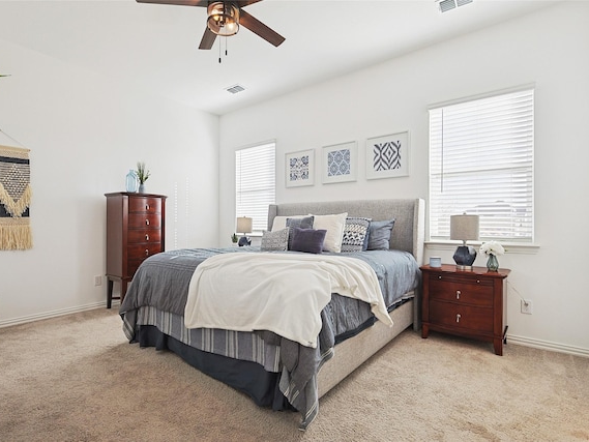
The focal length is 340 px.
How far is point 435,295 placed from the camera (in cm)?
310

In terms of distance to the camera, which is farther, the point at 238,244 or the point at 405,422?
the point at 238,244

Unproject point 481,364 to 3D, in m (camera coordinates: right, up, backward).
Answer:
(1.41, -1.09, -2.58)

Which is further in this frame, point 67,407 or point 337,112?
point 337,112

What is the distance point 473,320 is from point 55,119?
4803 millimetres

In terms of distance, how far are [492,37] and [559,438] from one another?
3260mm

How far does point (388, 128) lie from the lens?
3.90 meters

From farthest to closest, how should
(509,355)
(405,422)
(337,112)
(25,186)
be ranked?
(337,112)
(25,186)
(509,355)
(405,422)

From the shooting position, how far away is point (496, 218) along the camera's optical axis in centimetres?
321

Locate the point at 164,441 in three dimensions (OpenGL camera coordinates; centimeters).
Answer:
(-64, -108, -163)

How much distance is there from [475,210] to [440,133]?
2.90 feet

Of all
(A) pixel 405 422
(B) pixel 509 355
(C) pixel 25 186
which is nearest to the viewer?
(A) pixel 405 422

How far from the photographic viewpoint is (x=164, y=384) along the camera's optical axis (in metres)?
2.17

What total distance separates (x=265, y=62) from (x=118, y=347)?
10.9 feet

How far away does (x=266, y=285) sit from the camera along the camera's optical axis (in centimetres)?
189

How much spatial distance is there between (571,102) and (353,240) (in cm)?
216

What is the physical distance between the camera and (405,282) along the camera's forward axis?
2986 mm

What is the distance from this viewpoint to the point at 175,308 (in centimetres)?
241

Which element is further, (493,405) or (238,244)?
(238,244)

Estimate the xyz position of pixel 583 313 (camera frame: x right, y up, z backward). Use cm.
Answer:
(235, -75, -281)

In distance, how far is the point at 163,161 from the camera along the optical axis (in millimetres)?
4912

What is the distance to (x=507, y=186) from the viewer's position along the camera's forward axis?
10.4 feet

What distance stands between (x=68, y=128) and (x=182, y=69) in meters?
1.52
